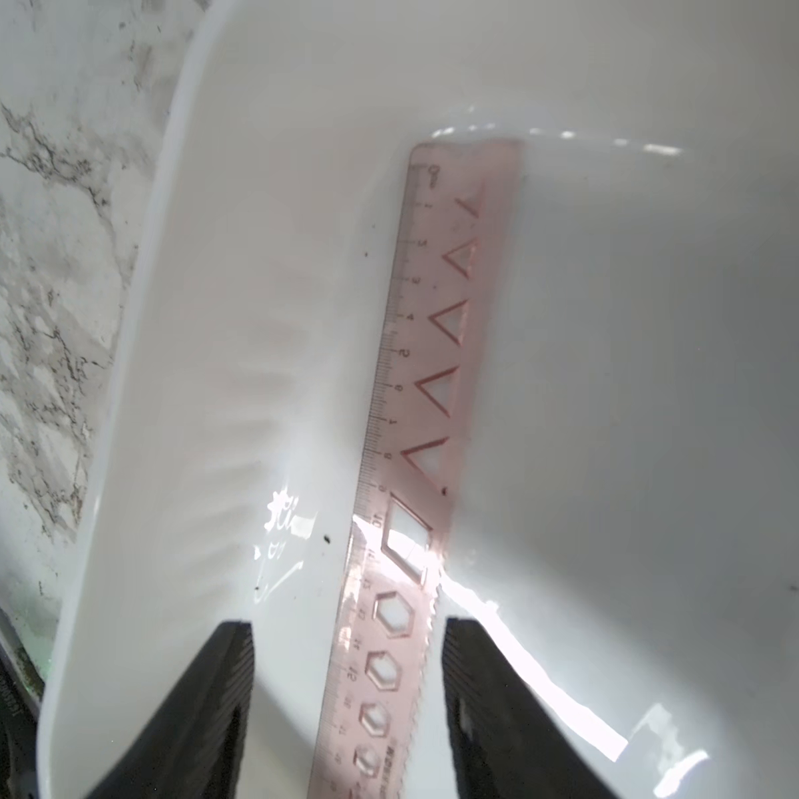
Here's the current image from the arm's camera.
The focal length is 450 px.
Across and up/down, how far is the ruler at (x=463, y=178) from where the TCP is pointing? I need it in meters.
Answer:
0.033m to the right / 0.083m up
From the fingertips, how far forward (along the gripper axis) is the ruler at (x=463, y=178)? I need it in meters.
Answer:
0.069m
